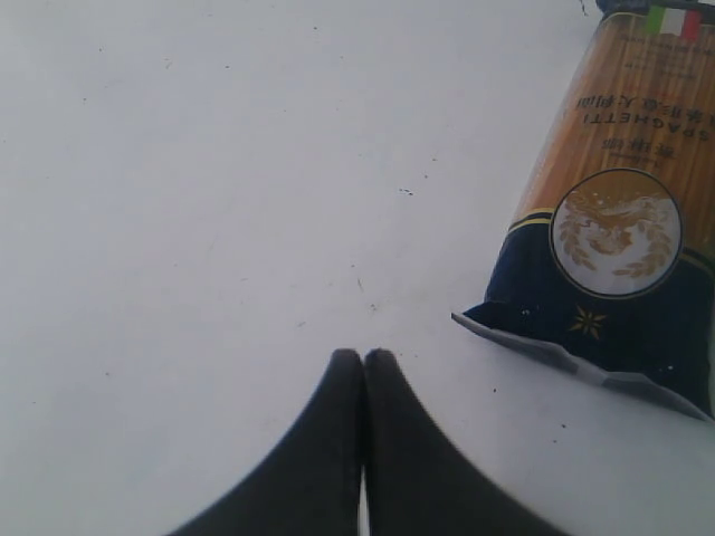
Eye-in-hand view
Of the two, the spot at (143, 343) and the spot at (516, 86), the one nearest the camera is the spot at (143, 343).
From the spot at (30, 312) to the spot at (516, 86) it is 32 centimetres.
From where the picture was taken, the spot at (30, 312) is about 30 centimetres away.
The spot at (117, 467) appears at a camera distance of 24 centimetres.
Relative to the camera, the spot at (149, 227) sits at a depth of 33 centimetres.
The spot at (197, 322) lies at roughly 28 centimetres from the camera.
A straight line from the spot at (638, 83) to the spot at (197, 322) would be 27 centimetres long.
